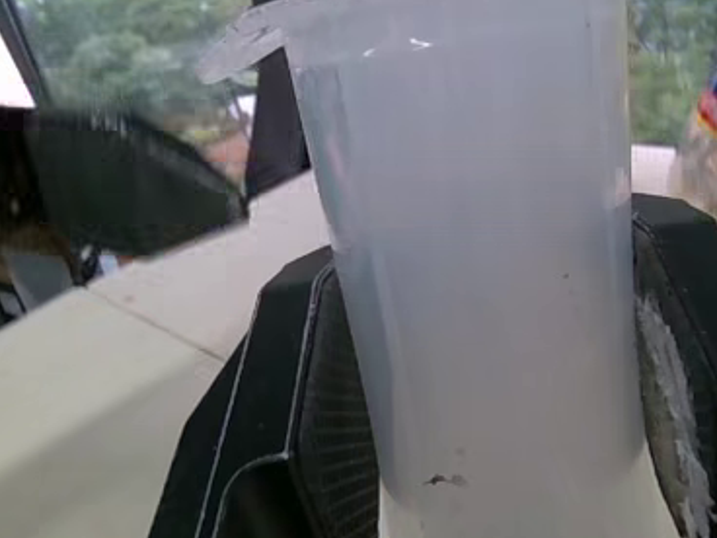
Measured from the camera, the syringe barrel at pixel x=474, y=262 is 7.5cm away.
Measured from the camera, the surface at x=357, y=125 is 7.4cm away.
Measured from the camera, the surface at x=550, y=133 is 7.1cm away.
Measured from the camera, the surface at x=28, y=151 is 15.0cm away.
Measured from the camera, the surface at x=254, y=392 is 7.1cm away.
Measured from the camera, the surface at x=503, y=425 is 8.1cm away.
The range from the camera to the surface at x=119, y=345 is 49.5cm.
